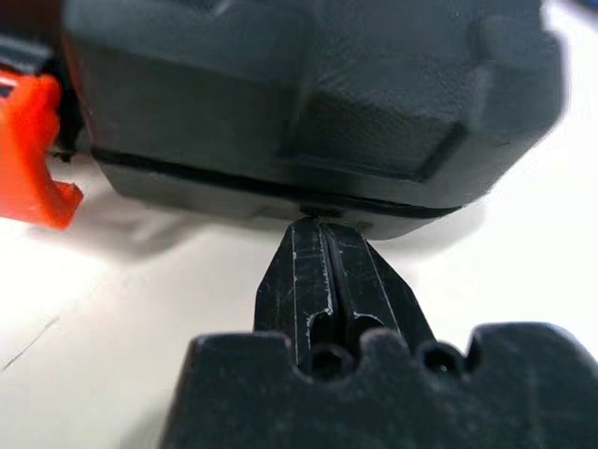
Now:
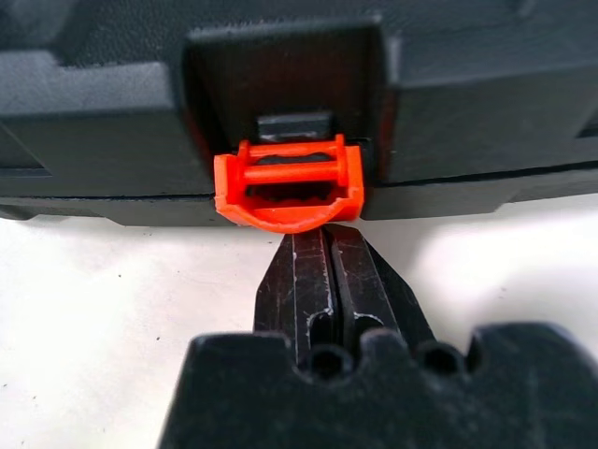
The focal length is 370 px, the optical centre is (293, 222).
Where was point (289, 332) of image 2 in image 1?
on the gripper
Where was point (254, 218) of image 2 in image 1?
moved
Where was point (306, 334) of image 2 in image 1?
on the gripper
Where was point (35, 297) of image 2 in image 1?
out of view
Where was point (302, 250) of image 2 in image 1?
on the gripper
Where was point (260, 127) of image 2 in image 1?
moved
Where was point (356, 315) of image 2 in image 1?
on the gripper
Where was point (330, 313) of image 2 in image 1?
on the gripper
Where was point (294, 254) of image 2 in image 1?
on the gripper
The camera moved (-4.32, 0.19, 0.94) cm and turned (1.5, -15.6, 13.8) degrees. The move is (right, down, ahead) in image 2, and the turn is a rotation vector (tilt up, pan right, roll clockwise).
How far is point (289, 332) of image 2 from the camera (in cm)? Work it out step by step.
Same point in image 1: it moves with the camera, so can't triangulate
Depth by eye ≈ 6.2 cm
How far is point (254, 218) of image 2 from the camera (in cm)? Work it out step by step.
Same point in image 1: it moved, so can't triangulate
Depth by eye ≈ 7.4 cm
